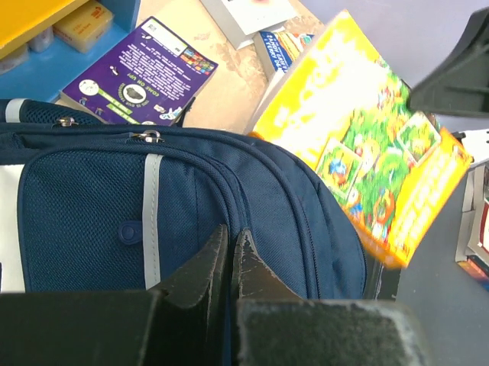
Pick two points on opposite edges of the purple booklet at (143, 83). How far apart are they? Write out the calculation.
Real span ~ 13.2 cm
Edge pixels: (107, 53), (180, 114)
Span in the image = sqrt((180 - 107)**2 + (114 - 53)**2) = 95 px
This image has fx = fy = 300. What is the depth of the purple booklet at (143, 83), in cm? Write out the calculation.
Distance = focal length * real span / span in the image = 300 * 13.2 / 95 = 41.7 cm
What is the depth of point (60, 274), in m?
0.159
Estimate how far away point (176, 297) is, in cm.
6.9
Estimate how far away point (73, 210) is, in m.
0.160
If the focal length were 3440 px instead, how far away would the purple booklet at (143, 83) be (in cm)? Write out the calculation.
Distance = focal length * real span / span in the image = 3440 * 13.2 / 95 = 478.0 cm
